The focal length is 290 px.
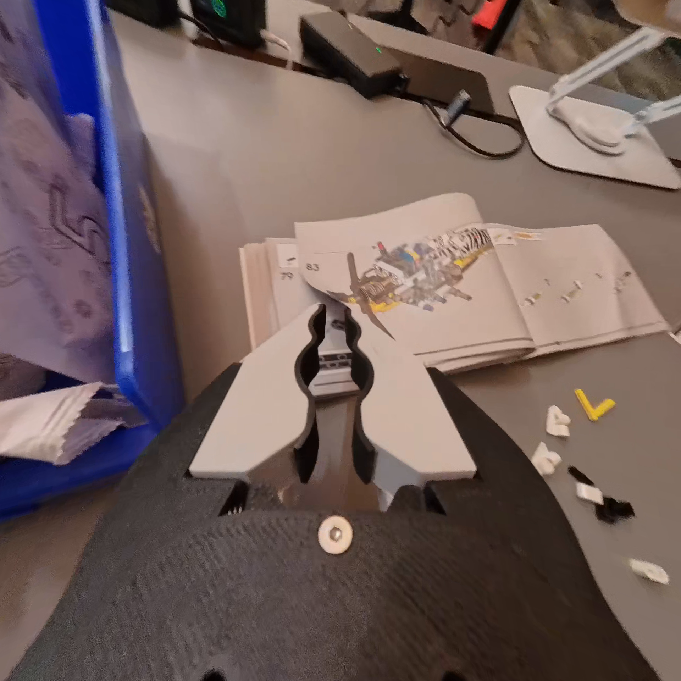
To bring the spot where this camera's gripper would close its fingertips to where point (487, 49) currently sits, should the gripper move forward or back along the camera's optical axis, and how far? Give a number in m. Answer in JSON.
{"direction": "forward", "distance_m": 1.330}

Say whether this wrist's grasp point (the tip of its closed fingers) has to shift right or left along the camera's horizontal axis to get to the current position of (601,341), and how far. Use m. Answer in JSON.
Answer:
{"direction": "right", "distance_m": 0.223}

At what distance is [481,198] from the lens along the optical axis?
299mm

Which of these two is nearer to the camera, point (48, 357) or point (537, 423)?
point (48, 357)

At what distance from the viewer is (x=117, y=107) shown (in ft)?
0.434

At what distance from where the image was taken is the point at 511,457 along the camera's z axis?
6.8cm

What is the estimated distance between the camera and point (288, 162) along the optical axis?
268 mm

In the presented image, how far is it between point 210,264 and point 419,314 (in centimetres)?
15.6

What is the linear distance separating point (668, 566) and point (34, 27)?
474 mm

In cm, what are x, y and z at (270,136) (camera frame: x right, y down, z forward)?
(-6.8, -19.8, 27.7)

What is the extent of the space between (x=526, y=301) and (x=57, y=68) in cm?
38.8

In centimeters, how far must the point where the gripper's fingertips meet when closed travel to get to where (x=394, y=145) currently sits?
25.5

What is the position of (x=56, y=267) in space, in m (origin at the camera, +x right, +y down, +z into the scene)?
(-0.106, -0.027, 0.106)

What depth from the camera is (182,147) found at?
0.250 m

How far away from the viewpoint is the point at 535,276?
0.828 ft

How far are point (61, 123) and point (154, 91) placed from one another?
0.541ft

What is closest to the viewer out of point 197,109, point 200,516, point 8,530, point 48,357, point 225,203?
point 200,516

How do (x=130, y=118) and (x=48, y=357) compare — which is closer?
(x=48, y=357)

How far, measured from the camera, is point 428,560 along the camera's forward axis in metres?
0.047

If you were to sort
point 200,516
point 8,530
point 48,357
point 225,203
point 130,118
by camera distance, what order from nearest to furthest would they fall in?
point 200,516 → point 48,357 → point 8,530 → point 130,118 → point 225,203

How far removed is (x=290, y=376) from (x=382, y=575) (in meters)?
0.057

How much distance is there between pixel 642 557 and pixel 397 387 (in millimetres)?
236

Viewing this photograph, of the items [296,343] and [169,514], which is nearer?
[169,514]

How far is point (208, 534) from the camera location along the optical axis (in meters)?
0.050

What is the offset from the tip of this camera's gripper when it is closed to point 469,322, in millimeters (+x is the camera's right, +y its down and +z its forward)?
(88, 2, 43)

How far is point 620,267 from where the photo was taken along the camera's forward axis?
0.951ft

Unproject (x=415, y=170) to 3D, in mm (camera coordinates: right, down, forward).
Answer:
(78, -177, 297)
